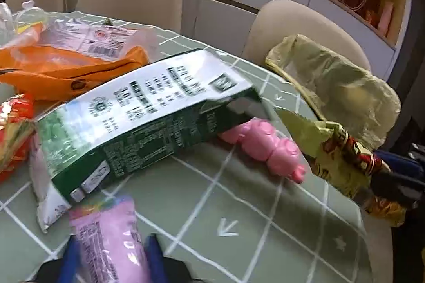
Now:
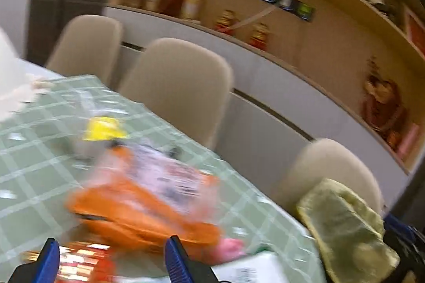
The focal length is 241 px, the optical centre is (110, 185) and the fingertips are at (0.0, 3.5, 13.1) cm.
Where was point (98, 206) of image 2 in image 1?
[6, 63]
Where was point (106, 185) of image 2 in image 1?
[14, 46]
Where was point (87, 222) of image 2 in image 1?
out of view
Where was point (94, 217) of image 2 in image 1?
[4, 71]
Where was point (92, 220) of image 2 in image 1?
[1, 74]
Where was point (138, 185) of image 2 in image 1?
[60, 48]
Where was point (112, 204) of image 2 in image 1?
[26, 62]
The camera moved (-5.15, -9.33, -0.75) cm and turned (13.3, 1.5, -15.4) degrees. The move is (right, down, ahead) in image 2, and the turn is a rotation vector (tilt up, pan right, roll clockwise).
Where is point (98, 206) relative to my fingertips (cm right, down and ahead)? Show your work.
Same point in image 1: (6, 63)
Lens distortion: too large to triangulate
Depth by eye ≈ 18.6 cm
Right of the camera = (x - centre x) × depth / focal length = (98 - 110) × 18.6 / 241 = -0.9 cm
Down from the camera = (y - centre y) × depth / focal length = (206 - 185) × 18.6 / 241 = 1.6 cm
From the fingertips = (right, down, depth) - fingertips = (-0.9, 1.6, 18.6) - (0.0, 3.5, 13.1) = (-0.9, -1.9, 5.5) cm
Would closing now pinch that exact spot? no
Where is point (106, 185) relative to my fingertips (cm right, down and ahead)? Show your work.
Same point in image 1: (14, 46)
Lens distortion: too large to triangulate
Depth by eye ≈ 19.7 cm
Right of the camera = (x - centre x) × depth / focal length = (106 - 110) × 19.7 / 241 = -0.3 cm
Down from the camera = (y - centre y) × depth / focal length = (185 - 185) × 19.7 / 241 = 0.0 cm
From the fingertips = (right, down, depth) - fingertips = (-0.3, 0.0, 19.7) - (0.0, 3.5, 13.1) = (-0.3, -3.5, 6.6) cm
Would closing now pinch that exact spot? no
